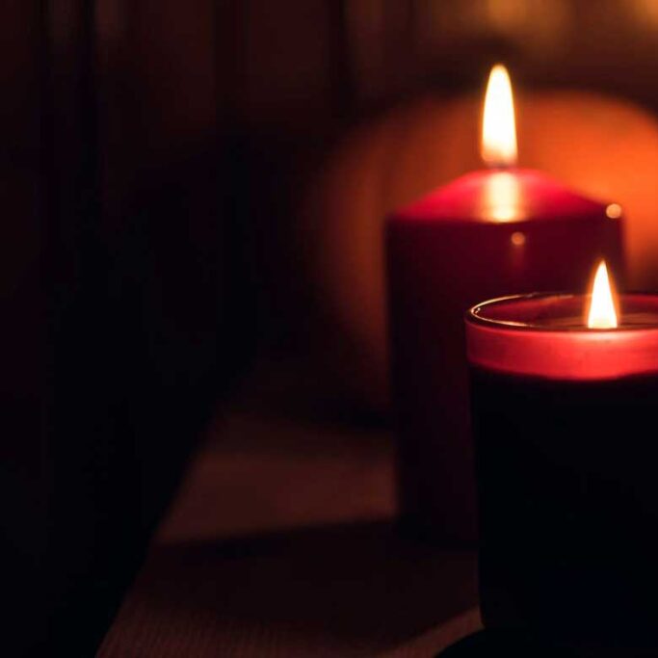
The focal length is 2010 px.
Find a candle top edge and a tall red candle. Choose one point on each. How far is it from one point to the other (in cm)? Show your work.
Candle top edge: pixel (574, 318), depth: about 57.7 cm
Tall red candle: pixel (457, 276), depth: about 64.1 cm
Offset across the image: about 3.7 cm
Depth offset = 64.1 - 57.7 = 6.4 cm
Total distance = sqrt(offset across the image^2 + depth offset^2) = sqrt(3.7^2 + 6.4^2) = 7.4 cm
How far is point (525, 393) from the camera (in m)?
0.541
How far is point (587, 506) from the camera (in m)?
0.538
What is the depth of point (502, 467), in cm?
55.3
